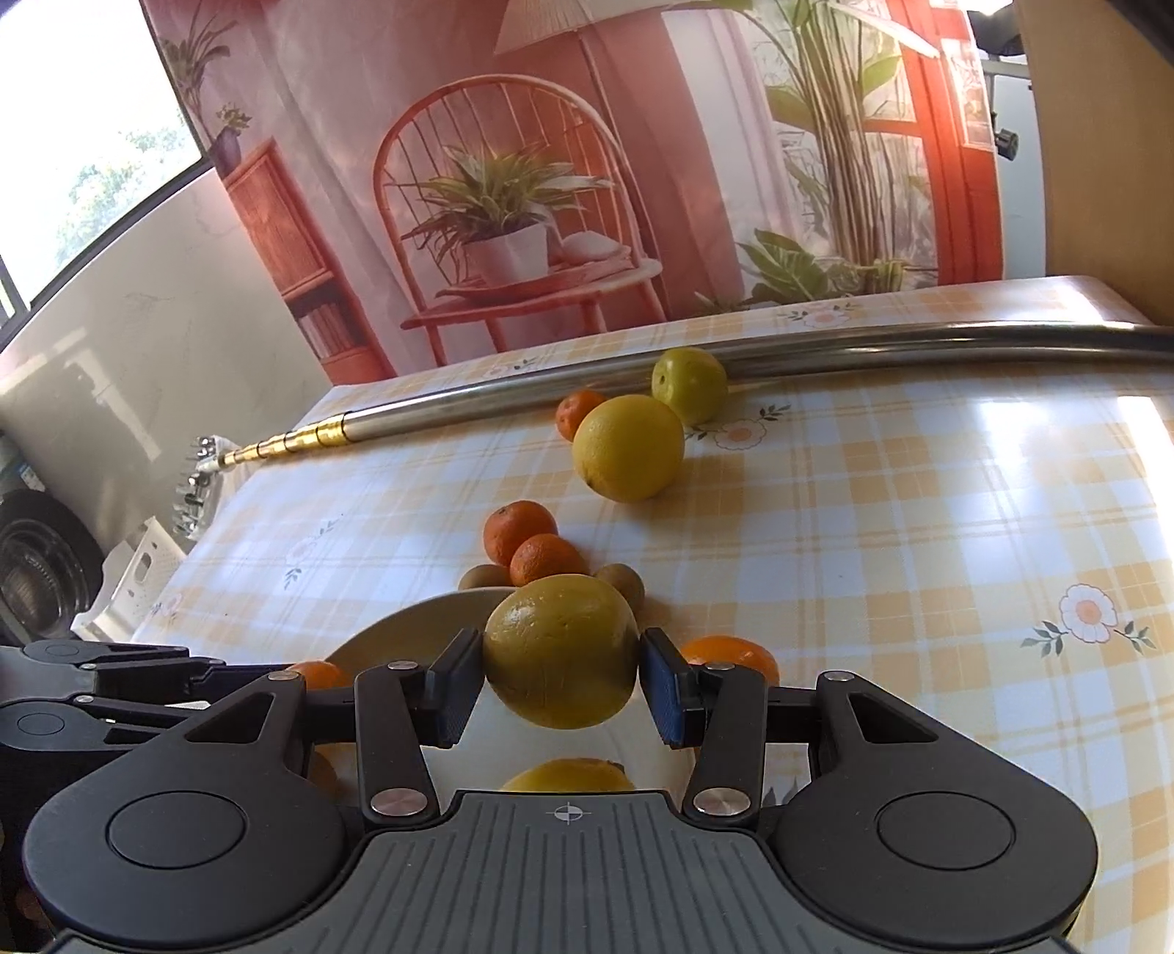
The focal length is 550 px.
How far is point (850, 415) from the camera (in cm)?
28.5
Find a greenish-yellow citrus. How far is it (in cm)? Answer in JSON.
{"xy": [562, 650], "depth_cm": 11.8}
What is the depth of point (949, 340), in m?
0.270
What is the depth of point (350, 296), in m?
0.897
